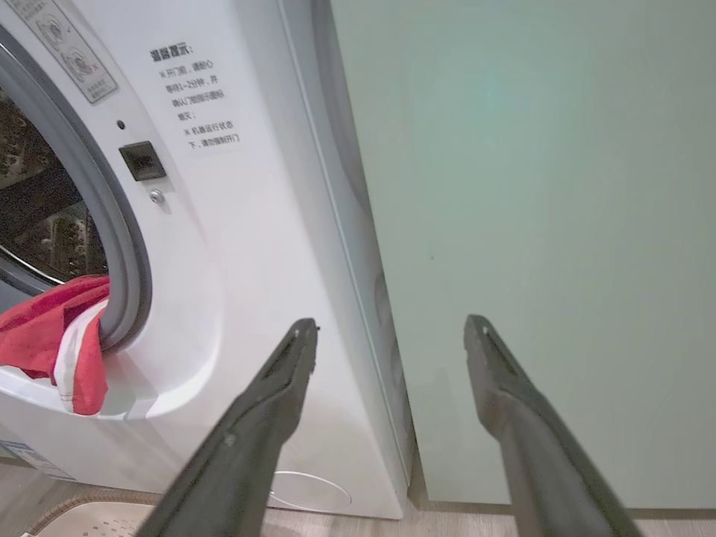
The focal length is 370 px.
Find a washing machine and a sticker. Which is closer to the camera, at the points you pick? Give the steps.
Washing machine: pixel (134, 144), depth ≈ 21.4 cm
Sticker: pixel (21, 450), depth ≈ 51.8 cm
Depths: 21.4 < 51.8
Closer to the camera: washing machine
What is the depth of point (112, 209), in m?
0.245
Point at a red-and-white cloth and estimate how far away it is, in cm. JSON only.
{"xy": [41, 340], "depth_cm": 32.1}
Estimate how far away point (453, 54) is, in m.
0.157
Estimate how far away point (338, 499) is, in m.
0.428
